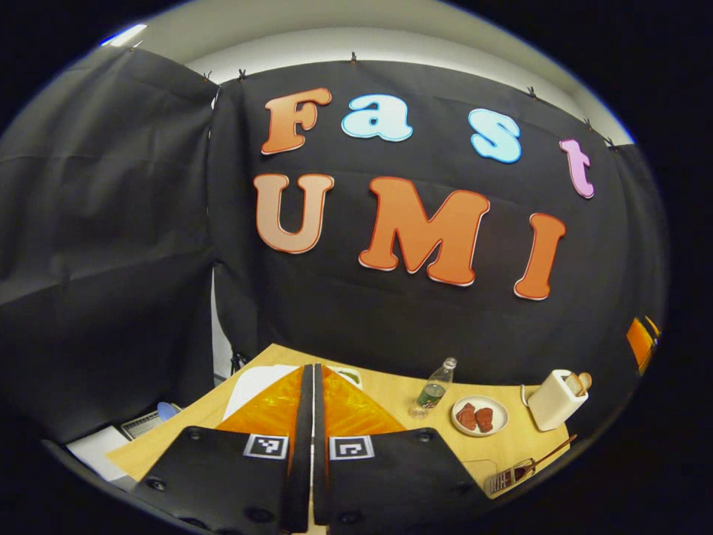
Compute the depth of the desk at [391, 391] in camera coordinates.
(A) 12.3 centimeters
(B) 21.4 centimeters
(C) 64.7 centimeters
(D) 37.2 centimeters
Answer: C
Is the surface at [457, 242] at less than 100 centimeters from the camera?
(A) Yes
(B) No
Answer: A
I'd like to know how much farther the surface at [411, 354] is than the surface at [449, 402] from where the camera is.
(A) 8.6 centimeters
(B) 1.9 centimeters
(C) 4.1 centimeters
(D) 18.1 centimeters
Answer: D
